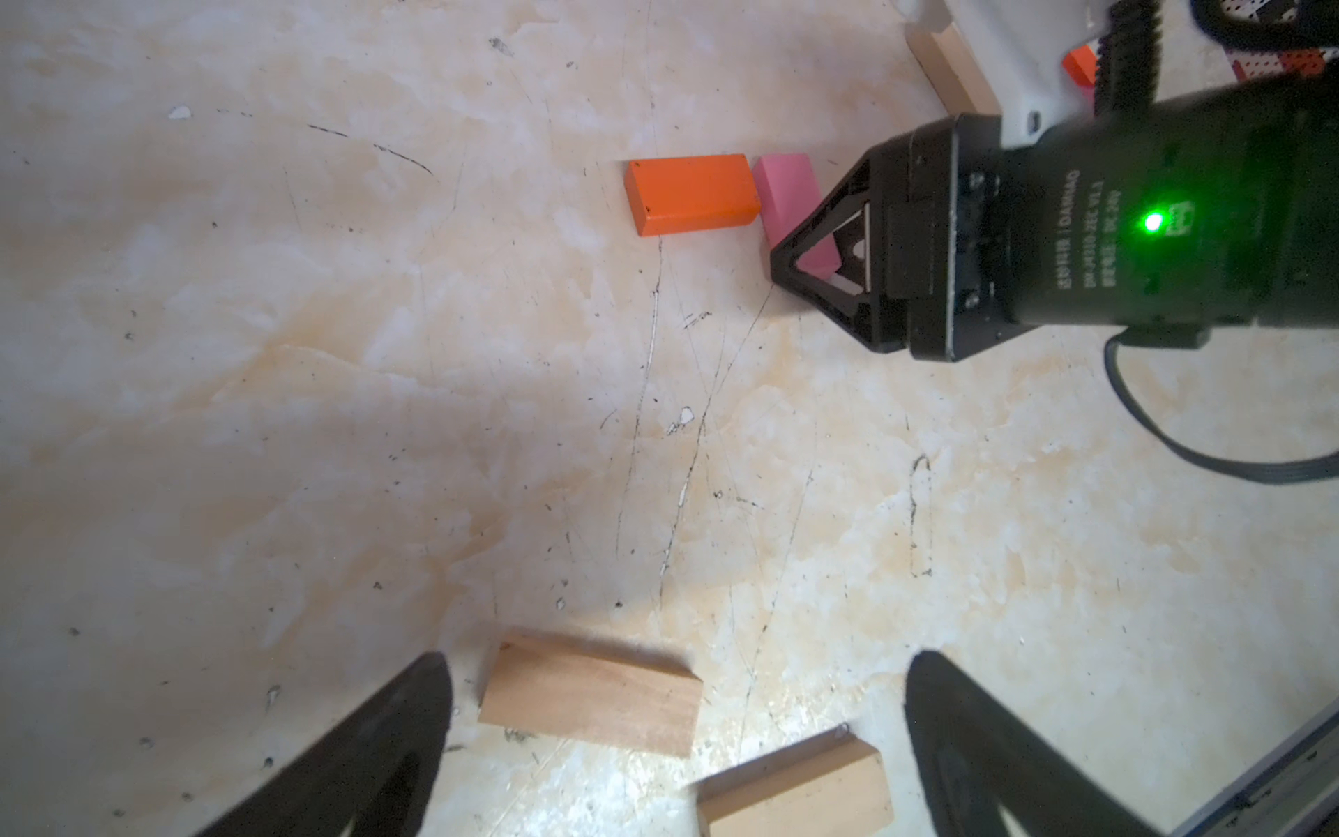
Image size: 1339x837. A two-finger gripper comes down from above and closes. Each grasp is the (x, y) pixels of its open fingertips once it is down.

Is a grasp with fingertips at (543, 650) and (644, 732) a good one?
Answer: No

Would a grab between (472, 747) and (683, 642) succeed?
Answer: No

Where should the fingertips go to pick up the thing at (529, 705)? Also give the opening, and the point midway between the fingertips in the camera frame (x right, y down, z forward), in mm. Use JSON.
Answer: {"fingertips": [[576, 770], [612, 619]], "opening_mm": 48, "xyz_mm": [-30, 96, 173]}

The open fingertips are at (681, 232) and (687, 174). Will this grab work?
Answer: No

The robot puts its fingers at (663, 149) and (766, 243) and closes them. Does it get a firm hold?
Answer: No

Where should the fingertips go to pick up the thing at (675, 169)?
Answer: [[676, 153], [704, 252]]

